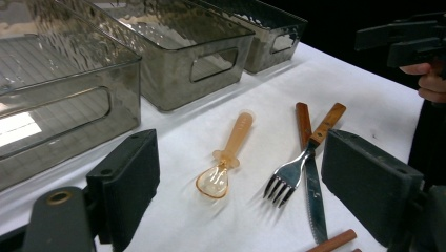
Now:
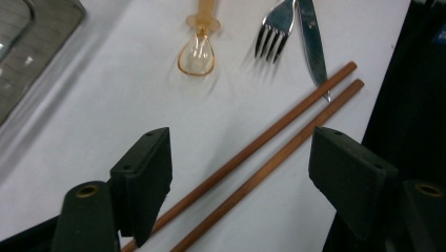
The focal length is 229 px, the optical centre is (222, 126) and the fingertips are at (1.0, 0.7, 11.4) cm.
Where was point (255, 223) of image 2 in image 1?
out of view
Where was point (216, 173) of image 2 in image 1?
out of view
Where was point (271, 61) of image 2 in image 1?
[277, 205]
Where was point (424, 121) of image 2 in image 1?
out of view
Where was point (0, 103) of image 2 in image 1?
[32, 165]
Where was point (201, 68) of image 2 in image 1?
[214, 192]
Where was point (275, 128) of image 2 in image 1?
out of view
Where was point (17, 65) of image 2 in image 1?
[68, 141]
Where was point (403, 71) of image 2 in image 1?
out of view
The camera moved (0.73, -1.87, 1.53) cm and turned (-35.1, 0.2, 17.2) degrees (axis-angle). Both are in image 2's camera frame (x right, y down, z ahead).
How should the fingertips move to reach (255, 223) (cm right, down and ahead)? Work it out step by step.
Match in image 1: out of view, so can't triangulate
Depth by eye ≈ 14.8 cm
Right of the camera = (x - centre x) · depth / focal length = (255 - 222) · 14.8 / 229 = 2.1 cm
Down from the camera = (y - centre y) · depth / focal length = (223 - 126) · 14.8 / 229 = 6.3 cm
Offset = (right, down, depth) - fingertips = (2.1, 6.3, 14.8) - (1.0, 0.7, 11.4) = (1.1, 5.6, 3.4) cm
Would closing now pinch that exact spot? no
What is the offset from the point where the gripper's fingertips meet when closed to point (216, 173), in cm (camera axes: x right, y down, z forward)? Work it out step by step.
Match in image 1: out of view, so can't triangulate
Depth by eye ≈ 15.5 cm
Right of the camera = (x - centre x) · depth / focal length = (216 - 222) · 15.5 / 229 = -0.4 cm
Down from the camera = (y - centre y) · depth / focal length = (173 - 126) · 15.5 / 229 = 3.2 cm
Offset = (right, down, depth) - fingertips = (-0.4, 3.2, 15.5) - (1.0, 0.7, 11.4) = (-1.4, 2.5, 4.1) cm
Would closing now pinch that exact spot? no
